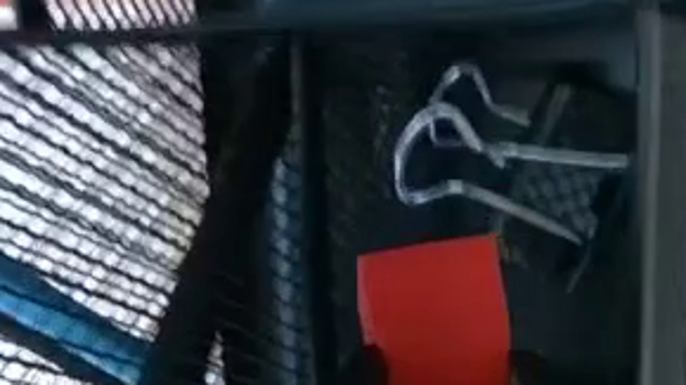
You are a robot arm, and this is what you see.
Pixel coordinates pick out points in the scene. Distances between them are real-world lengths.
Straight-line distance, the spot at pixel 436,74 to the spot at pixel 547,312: 5.0 cm.
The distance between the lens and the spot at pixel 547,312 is 13.9 cm.
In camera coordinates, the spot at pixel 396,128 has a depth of 15.4 cm.
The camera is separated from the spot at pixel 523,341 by 14.3 cm.
